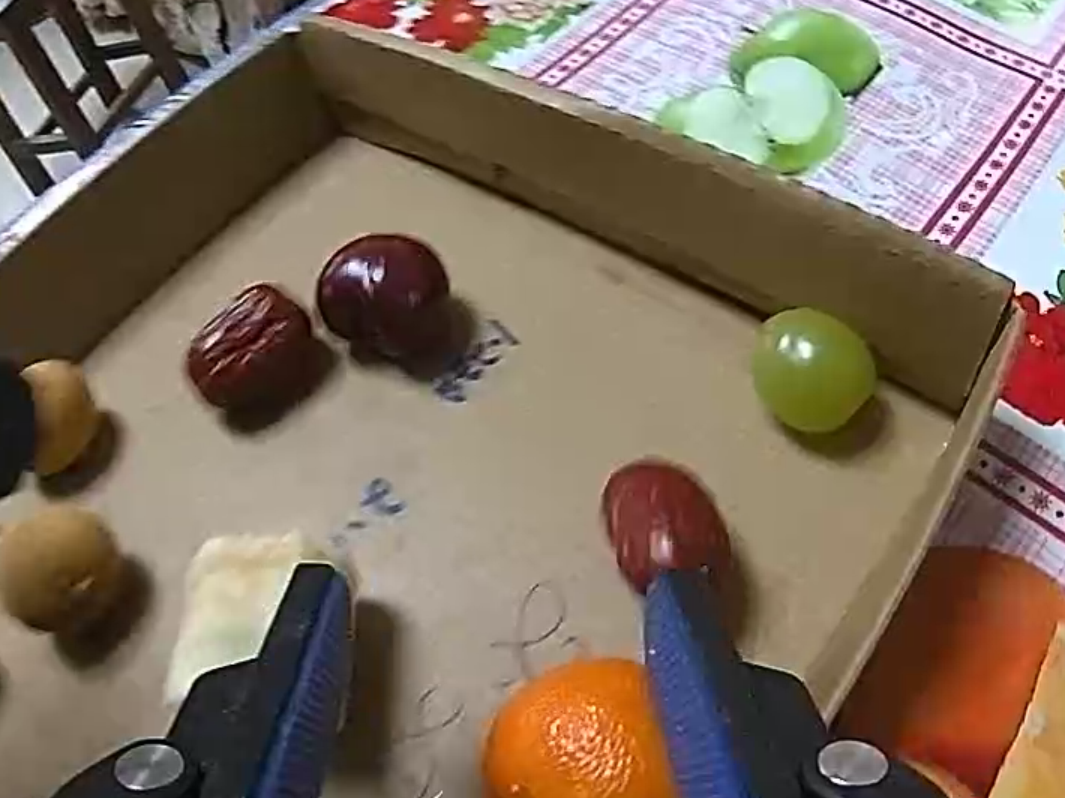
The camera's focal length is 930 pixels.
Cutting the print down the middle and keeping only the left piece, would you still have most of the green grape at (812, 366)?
No

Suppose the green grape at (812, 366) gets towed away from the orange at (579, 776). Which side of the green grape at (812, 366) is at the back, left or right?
Left

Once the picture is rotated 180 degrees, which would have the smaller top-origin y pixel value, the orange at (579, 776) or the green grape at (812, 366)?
The orange

